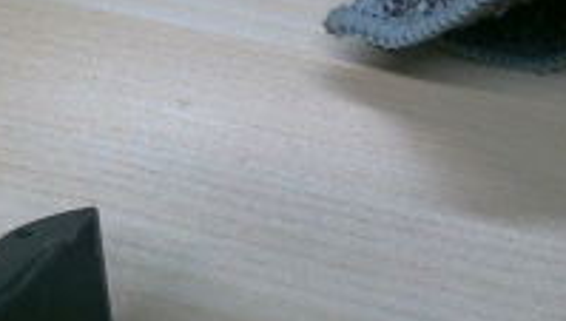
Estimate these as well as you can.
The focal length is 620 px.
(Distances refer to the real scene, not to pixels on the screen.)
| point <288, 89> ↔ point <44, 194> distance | 4.8 cm |
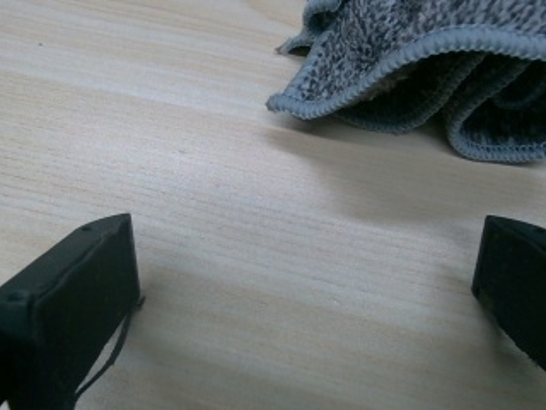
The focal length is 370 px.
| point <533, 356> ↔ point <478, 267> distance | 2.4 cm |
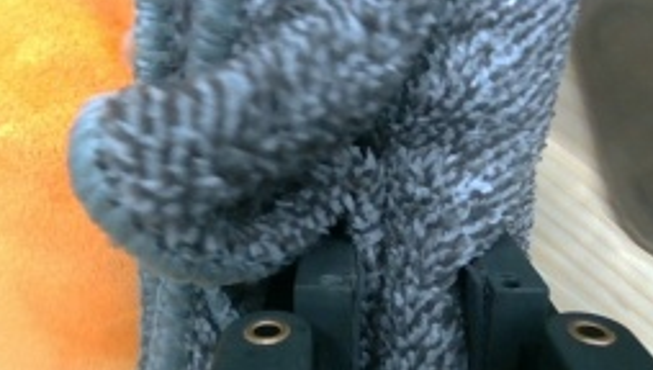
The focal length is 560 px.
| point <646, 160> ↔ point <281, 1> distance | 15.6 cm |
